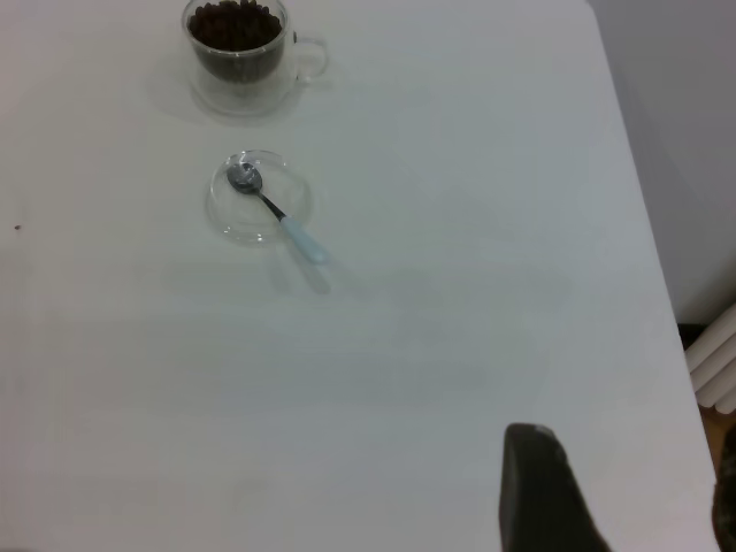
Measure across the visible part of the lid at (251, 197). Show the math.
Actual size: about 8.3 cm
Endpoints: (207, 197), (311, 197)
Apparent size = 311 - 207 = 104 px
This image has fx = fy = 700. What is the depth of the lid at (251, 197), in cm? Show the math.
Depth = focal length * actual size / apparent size = 700 * 8.3 / 104 = 55.9 cm
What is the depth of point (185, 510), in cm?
44.3
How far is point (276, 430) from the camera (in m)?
0.472
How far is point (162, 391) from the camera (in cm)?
48.1
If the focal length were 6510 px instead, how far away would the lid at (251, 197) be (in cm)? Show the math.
Depth = focal length * actual size / apparent size = 6510 * 8.3 / 104 = 519.5 cm
